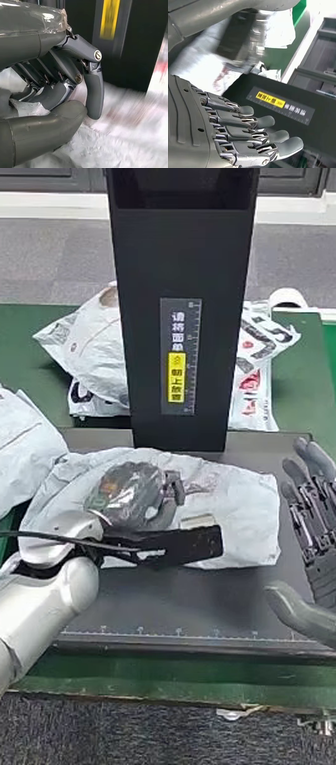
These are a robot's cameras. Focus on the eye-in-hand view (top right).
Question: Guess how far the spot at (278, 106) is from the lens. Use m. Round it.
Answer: 0.45

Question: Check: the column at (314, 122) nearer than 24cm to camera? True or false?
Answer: False

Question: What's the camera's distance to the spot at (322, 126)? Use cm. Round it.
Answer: 38

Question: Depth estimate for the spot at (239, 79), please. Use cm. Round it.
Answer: 56

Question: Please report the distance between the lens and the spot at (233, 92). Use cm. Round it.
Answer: 54

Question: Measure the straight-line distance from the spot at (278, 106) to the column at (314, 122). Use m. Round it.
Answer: 0.11

